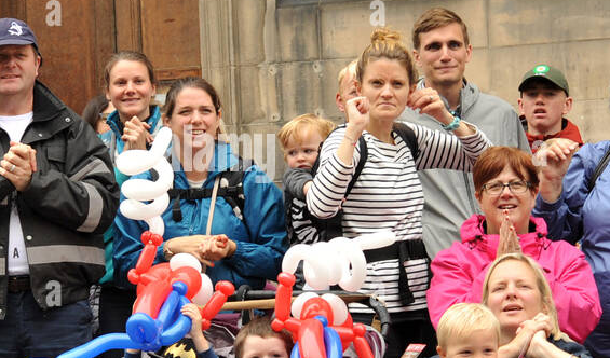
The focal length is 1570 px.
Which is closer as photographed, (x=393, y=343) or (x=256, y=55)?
(x=393, y=343)

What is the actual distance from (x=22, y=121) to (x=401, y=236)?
70.2 inches

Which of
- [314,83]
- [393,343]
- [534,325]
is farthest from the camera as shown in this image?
[314,83]

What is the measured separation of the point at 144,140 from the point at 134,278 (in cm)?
134

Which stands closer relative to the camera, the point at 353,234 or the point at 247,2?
the point at 353,234

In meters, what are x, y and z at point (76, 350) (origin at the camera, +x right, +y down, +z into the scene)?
(-0.89, 0.67, 6.04)

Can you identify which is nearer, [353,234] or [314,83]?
[353,234]

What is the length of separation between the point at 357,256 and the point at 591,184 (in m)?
1.46

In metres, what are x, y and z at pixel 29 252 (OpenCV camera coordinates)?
(-1.19, 0.32, 6.72)

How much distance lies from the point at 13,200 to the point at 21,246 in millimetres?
208

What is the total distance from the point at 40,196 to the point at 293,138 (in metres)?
1.70

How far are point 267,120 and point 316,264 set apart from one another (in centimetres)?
542

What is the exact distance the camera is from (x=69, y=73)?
12.5 m

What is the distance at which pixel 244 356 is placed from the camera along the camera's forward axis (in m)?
6.14

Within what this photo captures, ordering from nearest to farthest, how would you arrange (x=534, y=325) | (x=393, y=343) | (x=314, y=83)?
1. (x=534, y=325)
2. (x=393, y=343)
3. (x=314, y=83)

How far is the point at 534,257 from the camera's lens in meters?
6.67

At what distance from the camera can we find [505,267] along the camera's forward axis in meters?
6.26

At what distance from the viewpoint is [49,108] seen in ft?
23.1

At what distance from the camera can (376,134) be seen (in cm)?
712

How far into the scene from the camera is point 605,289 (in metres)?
6.99

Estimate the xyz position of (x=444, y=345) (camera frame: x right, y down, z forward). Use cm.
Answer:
(52, 63, 592)

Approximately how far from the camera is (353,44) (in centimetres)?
1156

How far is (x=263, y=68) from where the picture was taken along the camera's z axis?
1170cm
